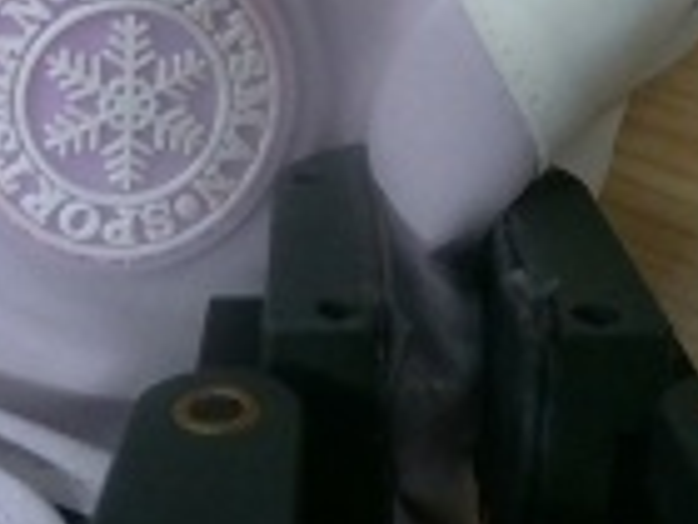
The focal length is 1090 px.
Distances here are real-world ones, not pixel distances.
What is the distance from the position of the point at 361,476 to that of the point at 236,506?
0.058 ft

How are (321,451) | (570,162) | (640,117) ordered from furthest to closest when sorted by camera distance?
1. (640,117)
2. (570,162)
3. (321,451)

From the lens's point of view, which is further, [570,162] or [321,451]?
[570,162]

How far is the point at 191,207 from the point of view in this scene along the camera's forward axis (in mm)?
92

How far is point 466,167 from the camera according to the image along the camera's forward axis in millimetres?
94

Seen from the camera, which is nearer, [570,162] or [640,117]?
[570,162]

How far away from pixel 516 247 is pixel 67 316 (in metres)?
0.038

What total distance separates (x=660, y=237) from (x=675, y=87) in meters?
0.020

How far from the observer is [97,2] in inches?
3.35

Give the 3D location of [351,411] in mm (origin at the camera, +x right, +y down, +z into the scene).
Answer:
(0, 10, 77)

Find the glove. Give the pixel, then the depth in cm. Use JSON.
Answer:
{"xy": [107, 67], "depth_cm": 8.7}

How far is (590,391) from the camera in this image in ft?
0.255

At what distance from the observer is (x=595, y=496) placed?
80mm

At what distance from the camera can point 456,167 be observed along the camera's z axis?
0.094 m

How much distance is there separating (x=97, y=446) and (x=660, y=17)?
0.061 meters

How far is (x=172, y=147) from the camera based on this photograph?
9.0 cm

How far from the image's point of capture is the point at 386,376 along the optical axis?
0.259 feet

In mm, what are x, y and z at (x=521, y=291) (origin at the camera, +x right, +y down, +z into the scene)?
(13, 2, 84)
